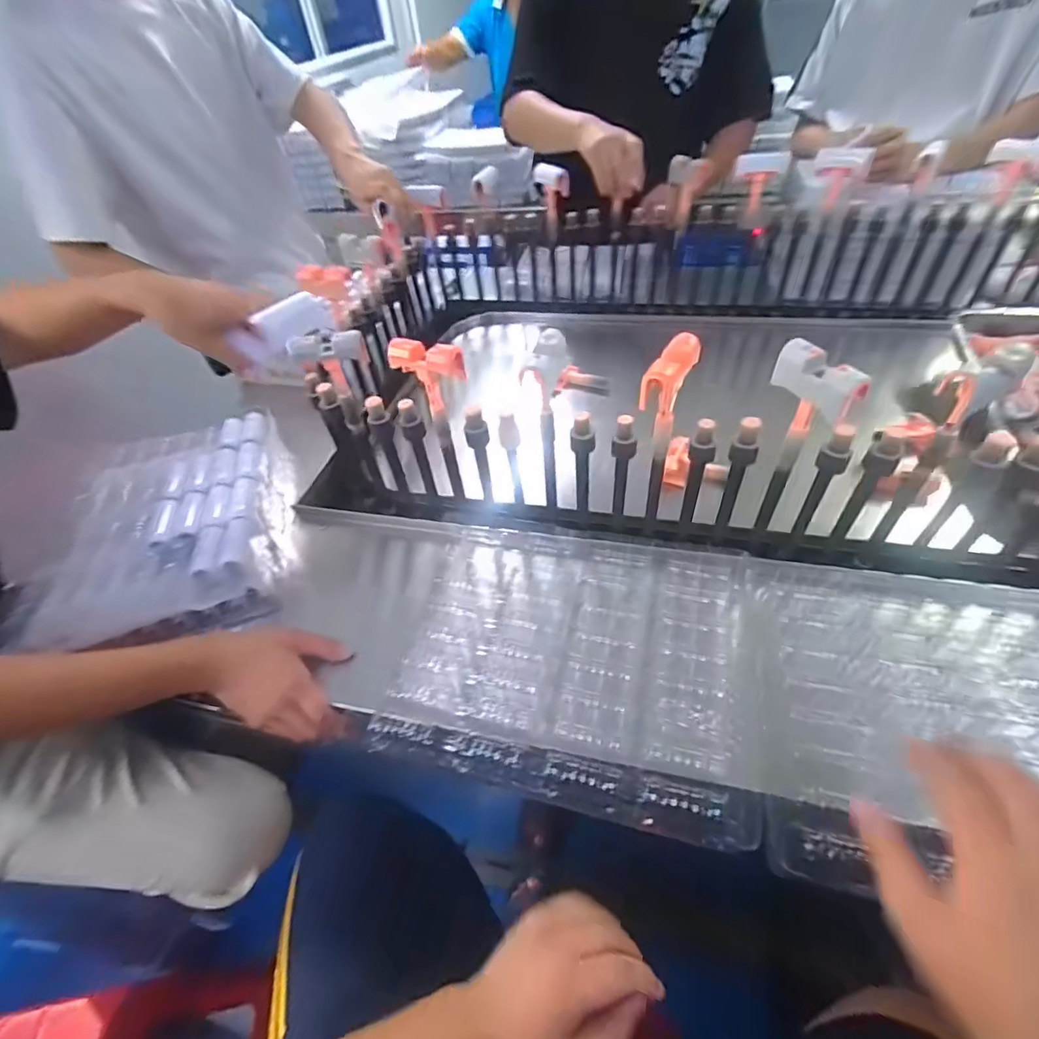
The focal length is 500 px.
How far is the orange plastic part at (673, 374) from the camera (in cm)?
44.3
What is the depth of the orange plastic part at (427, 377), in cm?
49.4
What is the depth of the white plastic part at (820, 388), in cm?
40.6
